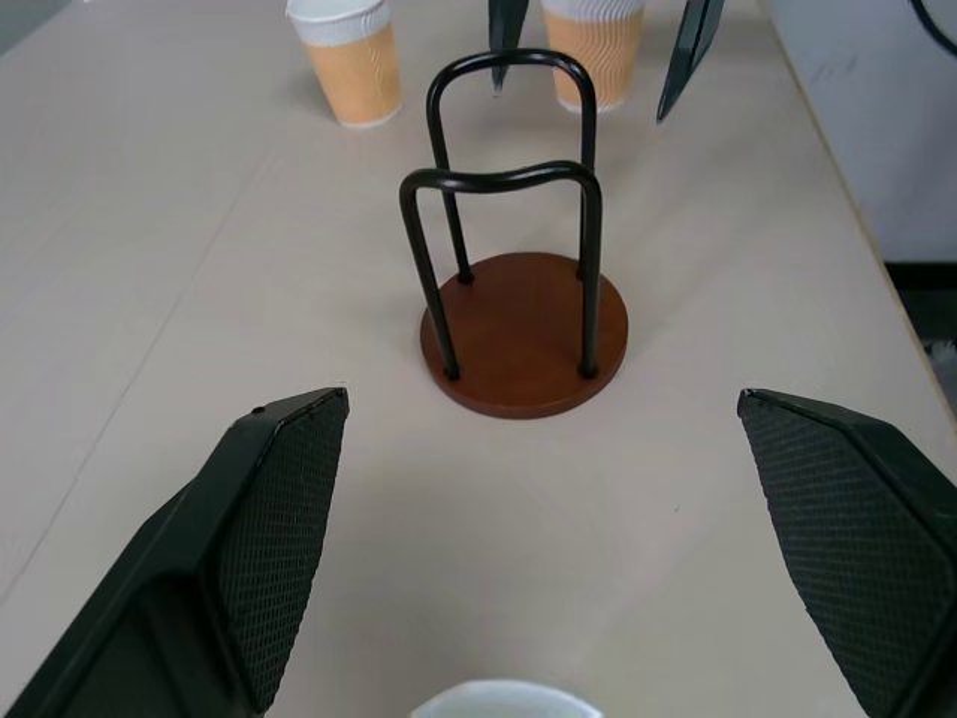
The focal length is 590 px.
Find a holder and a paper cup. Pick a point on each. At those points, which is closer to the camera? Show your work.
Holder: at (519, 328), depth ≈ 28.1 cm
Paper cup: at (344, 33), depth ≈ 37.2 cm
Comparison: 28.1 < 37.2
Answer: holder
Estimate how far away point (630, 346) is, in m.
0.282
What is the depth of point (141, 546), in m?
0.060
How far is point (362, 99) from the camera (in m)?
0.410
